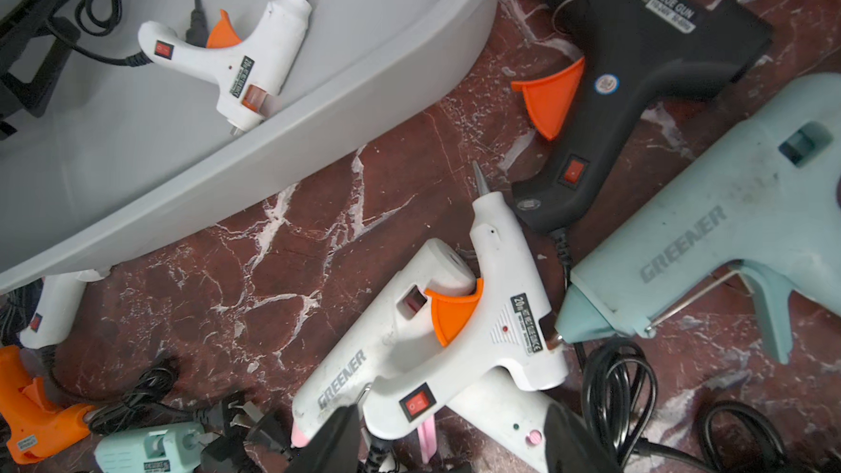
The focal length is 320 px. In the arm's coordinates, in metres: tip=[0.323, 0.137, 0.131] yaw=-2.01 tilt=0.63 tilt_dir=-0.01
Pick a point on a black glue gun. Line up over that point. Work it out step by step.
Black glue gun: at (638, 57)
Where the gripper would land: (493, 359)
Error right in the image ≈ 0.074 m
Error up in the image ≈ 0.143 m
Image right, in the arm's axes = (cos(yaw), sin(yaw)) = (cos(-2.01), sin(-2.01)) = (-0.425, -0.905)
Image up, in the arm's axes = (-sin(yaw), cos(yaw)) = (0.905, -0.425)
Move = error right · image right + error up · image up = 0.074 · (-0.425, -0.905) + 0.143 · (0.905, -0.425) = (0.098, -0.128) m
New position = tip + move = (0.323, 0.137) + (0.098, -0.128) = (0.421, 0.009) m
Length of the move = √(0.098² + (-0.128)²) = 0.161 m
Lined up already (within 0.02 m)? 0.161 ≥ 0.02, so no
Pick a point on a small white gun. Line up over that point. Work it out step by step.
Small white gun: at (485, 335)
Where the gripper would land: (493, 359)
Error right in the image ≈ -0.005 m
Error up in the image ≈ 0.012 m
Image right, in the arm's axes = (cos(yaw), sin(yaw)) = (cos(-2.01), sin(-2.01)) = (-0.425, -0.905)
Image up, in the arm's axes = (-sin(yaw), cos(yaw)) = (0.905, -0.425)
Move = error right · image right + error up · image up = -0.005 · (-0.425, -0.905) + 0.012 · (0.905, -0.425) = (0.013, -0.001) m
New position = tip + move = (0.323, 0.137) + (0.013, -0.001) = (0.336, 0.136) m
Length of the move = √(0.013² + (-0.001)²) = 0.013 m
Lined up already (within 0.02 m)? 0.013 < 0.02, so yes
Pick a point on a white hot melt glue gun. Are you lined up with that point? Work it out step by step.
White hot melt glue gun: at (232, 64)
Where the gripper would land: (493, 359)
Error right in the image ≈ -0.198 m
Error up in the image ≈ 0.188 m
Image right, in the arm's axes = (cos(yaw), sin(yaw)) = (cos(-2.01), sin(-2.01)) = (-0.425, -0.905)
Image up, in the arm's axes = (-sin(yaw), cos(yaw)) = (0.905, -0.425)
Move = error right · image right + error up · image up = -0.198 · (-0.425, -0.905) + 0.188 · (0.905, -0.425) = (0.254, 0.099) m
New position = tip + move = (0.323, 0.137) + (0.254, 0.099) = (0.577, 0.236) m
Length of the move = √(0.254² + 0.099²) = 0.273 m
Lined up (within 0.02 m)? 0.273 ≥ 0.02, so no
